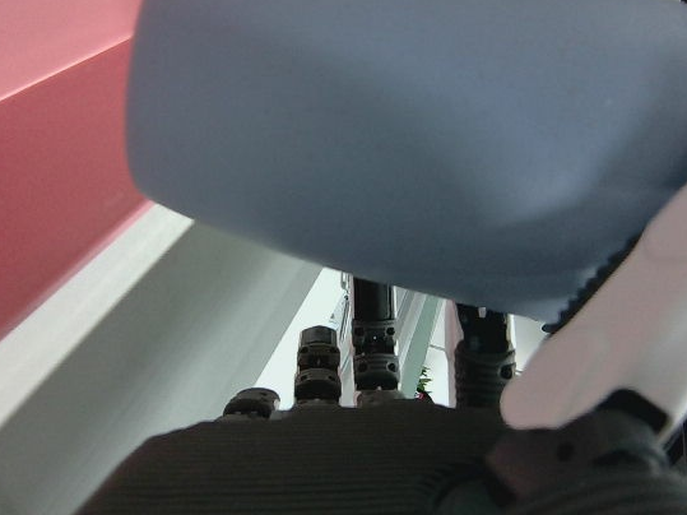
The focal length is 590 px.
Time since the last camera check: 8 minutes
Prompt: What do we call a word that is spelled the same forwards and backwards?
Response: A palindrome

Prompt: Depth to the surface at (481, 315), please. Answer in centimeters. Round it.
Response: 18

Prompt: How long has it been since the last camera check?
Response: 8 minutes

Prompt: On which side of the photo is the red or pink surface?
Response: The left side

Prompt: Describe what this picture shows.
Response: A close-up from a robot's camera shows a large smooth blue-grey object above dark jointed mechanical fingers, with a pinkish-red and white surface to the left.

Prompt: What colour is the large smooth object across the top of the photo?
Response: Blue-grey

